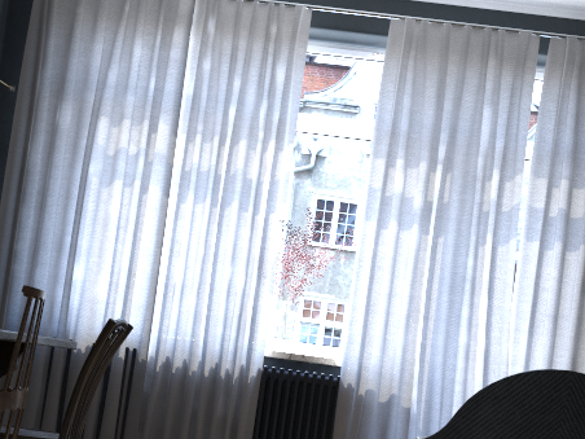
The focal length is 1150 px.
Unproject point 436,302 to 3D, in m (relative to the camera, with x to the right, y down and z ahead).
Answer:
(0.79, 0.46, 6.29)

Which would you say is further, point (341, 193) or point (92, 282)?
point (341, 193)

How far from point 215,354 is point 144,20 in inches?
76.9

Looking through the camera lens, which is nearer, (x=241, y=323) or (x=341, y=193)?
(x=241, y=323)

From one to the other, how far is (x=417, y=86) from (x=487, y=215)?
82cm

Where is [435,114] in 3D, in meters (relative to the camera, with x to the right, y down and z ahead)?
(0.79, -0.58, 6.45)

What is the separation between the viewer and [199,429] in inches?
246

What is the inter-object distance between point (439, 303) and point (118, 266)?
1.81 meters

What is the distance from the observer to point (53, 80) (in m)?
6.60

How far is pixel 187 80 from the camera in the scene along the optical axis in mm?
6579

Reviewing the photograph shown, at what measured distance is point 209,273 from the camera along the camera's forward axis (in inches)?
251

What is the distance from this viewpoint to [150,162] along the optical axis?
6.50m

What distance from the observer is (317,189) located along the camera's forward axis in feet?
22.5

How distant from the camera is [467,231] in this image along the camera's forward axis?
6.32 meters

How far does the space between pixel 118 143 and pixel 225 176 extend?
66cm

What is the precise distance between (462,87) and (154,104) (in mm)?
1725

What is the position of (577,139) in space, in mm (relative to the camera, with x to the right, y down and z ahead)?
(1569, -437, 6386)

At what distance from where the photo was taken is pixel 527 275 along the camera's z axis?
20.7 feet

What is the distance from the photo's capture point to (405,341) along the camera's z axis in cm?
629

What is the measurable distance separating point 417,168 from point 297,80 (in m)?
0.84

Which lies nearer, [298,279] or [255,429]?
[255,429]
